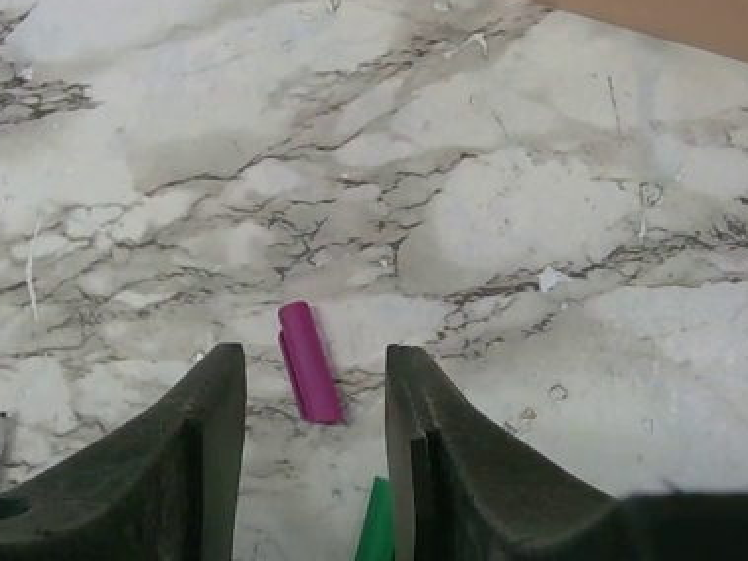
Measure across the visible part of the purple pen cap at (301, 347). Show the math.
True size ≈ 4.1 cm
Endpoints: (289, 304), (324, 423)
Apparent size = √((324 − 289)² + (423 − 304)²) = 124 px
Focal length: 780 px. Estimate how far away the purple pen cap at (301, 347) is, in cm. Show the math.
Distance from the camera = focal length × true size ÷ apparent size = 780 × 4.1 ÷ 124 = 25.8 cm
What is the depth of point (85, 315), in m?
0.290
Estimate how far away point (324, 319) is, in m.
0.270
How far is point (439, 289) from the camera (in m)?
0.264
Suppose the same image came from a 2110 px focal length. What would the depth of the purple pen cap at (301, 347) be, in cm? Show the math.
Distance from the camera = focal length × true size ÷ apparent size = 2110 × 4.1 ÷ 124 = 69.8 cm
